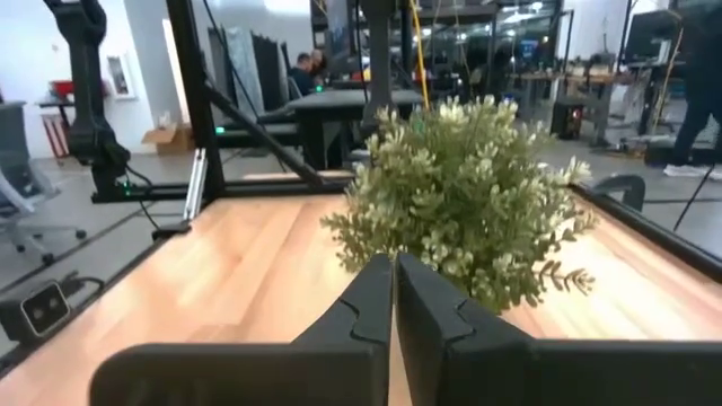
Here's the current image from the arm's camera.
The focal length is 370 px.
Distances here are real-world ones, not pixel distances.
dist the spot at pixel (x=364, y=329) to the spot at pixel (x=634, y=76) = 5343 mm.
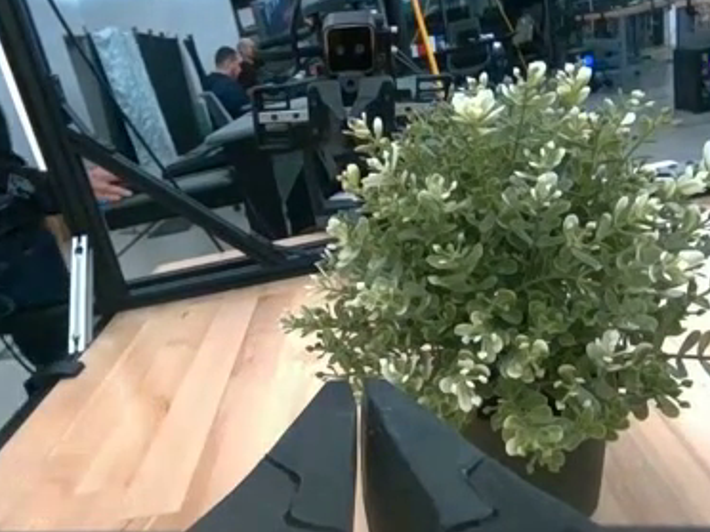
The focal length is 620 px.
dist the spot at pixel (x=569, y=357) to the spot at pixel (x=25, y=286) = 791 mm.
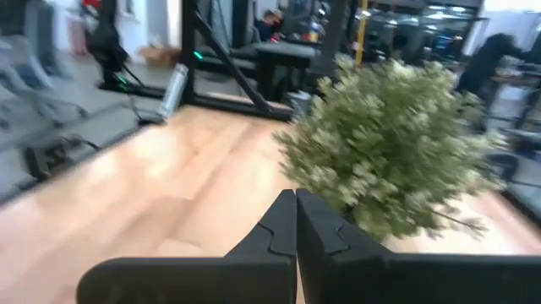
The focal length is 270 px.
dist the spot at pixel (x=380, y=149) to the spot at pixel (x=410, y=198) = 43 mm.
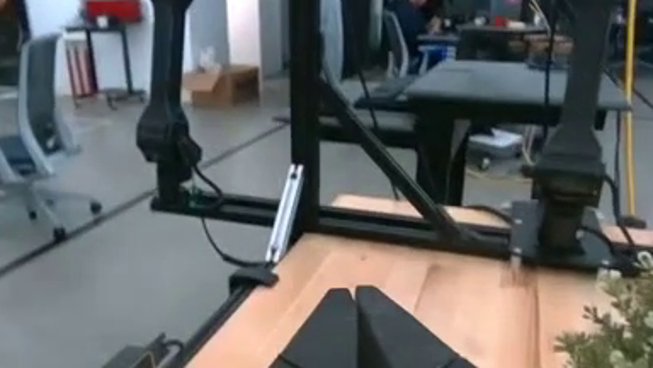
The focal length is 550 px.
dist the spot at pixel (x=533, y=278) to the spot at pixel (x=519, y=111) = 539 mm.
